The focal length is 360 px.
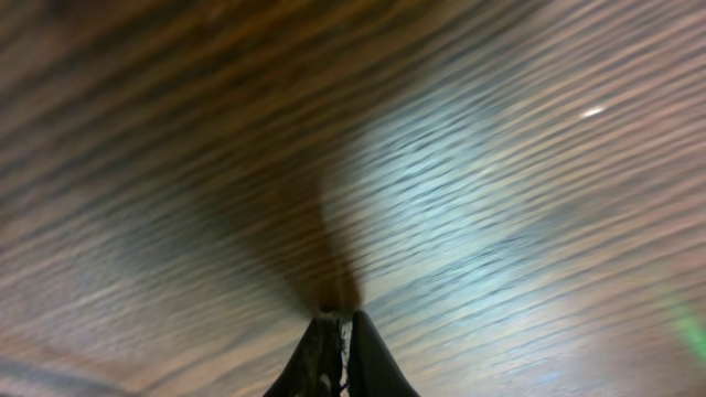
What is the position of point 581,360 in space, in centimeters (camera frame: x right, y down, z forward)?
(8.8, 6.2, 13.5)

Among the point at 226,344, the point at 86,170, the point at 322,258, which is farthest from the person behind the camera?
the point at 226,344

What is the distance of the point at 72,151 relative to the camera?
61 mm

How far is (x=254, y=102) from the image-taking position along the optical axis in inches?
2.30

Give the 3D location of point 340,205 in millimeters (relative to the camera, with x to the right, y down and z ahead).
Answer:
(-2, 2, 74)

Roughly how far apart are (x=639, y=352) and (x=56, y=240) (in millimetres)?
189

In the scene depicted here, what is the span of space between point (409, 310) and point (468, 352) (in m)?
0.038

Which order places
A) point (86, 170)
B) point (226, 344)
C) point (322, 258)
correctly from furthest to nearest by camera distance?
point (226, 344) > point (322, 258) > point (86, 170)

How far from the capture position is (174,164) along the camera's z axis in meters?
0.065

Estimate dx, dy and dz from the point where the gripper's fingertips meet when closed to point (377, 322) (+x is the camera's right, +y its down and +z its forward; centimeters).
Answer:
(0.8, 0.2, 1.0)

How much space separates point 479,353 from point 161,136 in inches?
4.67

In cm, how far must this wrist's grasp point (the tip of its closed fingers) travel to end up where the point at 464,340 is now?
4.5

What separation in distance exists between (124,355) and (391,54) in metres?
0.110

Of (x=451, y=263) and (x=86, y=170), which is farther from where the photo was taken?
(x=451, y=263)

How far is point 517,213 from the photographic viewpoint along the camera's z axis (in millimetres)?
81

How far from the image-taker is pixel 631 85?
0.063 metres

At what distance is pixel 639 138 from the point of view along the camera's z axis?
0.071 metres

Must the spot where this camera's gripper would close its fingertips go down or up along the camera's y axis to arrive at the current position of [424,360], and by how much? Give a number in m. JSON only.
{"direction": "down", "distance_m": 0.021}

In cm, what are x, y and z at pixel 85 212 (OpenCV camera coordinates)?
(-5.2, 0.3, 6.9)

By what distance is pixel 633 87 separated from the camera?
0.063 m

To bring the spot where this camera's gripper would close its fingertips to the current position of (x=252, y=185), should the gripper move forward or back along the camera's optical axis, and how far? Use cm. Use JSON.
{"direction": "back", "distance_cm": 2.6}

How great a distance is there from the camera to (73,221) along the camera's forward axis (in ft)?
0.231

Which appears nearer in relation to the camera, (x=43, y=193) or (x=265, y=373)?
(x=43, y=193)

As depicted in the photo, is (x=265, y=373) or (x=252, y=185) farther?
(x=265, y=373)

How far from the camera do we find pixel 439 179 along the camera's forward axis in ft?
0.238
